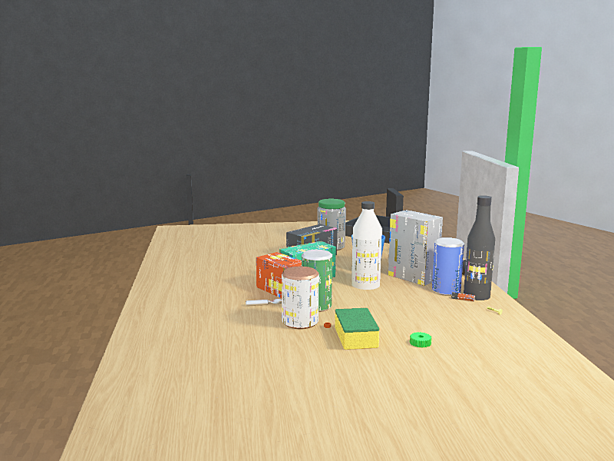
Based on this photo, what's the distance between the bottle at x=480, y=253 and the can at x=447, y=266? Reply in plain English.
=> Straight line: 8 centimetres.
What is the distance between the camera and the point at x=516, y=320? Reply in plain English.
=> About 128 centimetres from the camera.
How far into the scene is the bottle at x=480, y=253, counting from the camera? Reply in plain English.
=> 136 centimetres.
Check whether the distance from the camera to the point at x=371, y=296 is below 280 centimetres. Answer yes or no.
=> Yes
Of the two, the can at x=447, y=266 and the point at x=282, y=241, which is closest to the camera? Reply in plain English.
=> Closer: the can at x=447, y=266
I want the one farther from the camera, the point at x=434, y=255 or the point at x=277, y=243. Reply in plain English.
=> The point at x=277, y=243, it's more distant.
